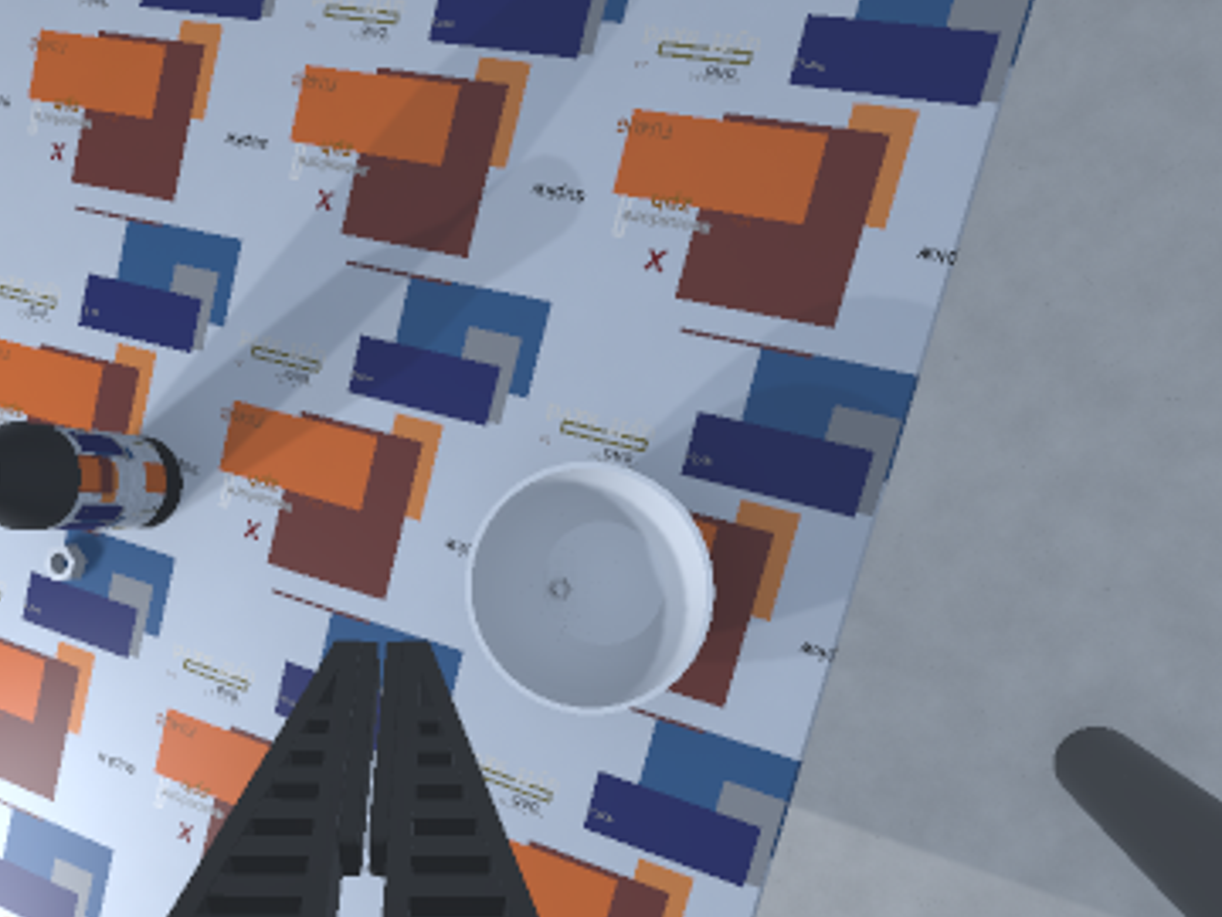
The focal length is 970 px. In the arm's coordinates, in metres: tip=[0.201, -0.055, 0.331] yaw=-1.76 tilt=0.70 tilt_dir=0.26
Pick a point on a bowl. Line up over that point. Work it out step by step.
Bowl: at (609, 575)
Going straight down, the gripper lands at: (682, 561)
Error right in the picture ≈ -0.035 m
Error up in the picture ≈ -0.008 m
Picture right, in the arm's axes = (cos(yaw), sin(yaw)) = (cos(-1.76), sin(-1.76)) = (-0.188, -0.982)
Picture up, in the arm's axes = (-sin(yaw), cos(yaw)) = (0.982, -0.188)
Move = error right × picture right + error up × picture up = -0.035 × (-0.188, -0.982) + (-0.008) × (0.982, -0.188) = (-0.001, 0.036) m
Goal = tip + move = (0.201, -0.055) + (-0.001, 0.036) = (0.200, -0.019) m
Distance to move = √((-0.001)² + 0.036²) = 0.036 m
Lined up before the move (within 0.02 m)? 0.036 ≥ 0.02, so no
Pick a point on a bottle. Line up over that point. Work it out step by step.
Bottle: at (56, 477)
Going straight down, the gripper lands at: (682, 561)
Error right in the picture ≈ -0.276 m
Error up in the picture ≈ 0.036 m
Picture right, in the arm's axes = (cos(yaw), sin(yaw)) = (cos(-1.76), sin(-1.76)) = (-0.188, -0.982)
Picture up, in the arm's axes = (-sin(yaw), cos(yaw)) = (0.982, -0.188)
Move = error right × picture right + error up × picture up = -0.276 × (-0.188, -0.982) + 0.036 × (0.982, -0.188) = (0.087, 0.264) m
Goal = tip + move = (0.201, -0.055) + (0.087, 0.264) = (0.288, 0.209) m
Distance to move = √(0.087² + 0.264²) = 0.278 m
Lined up before the move (within 0.02 m)? 0.278 ≥ 0.02, so no
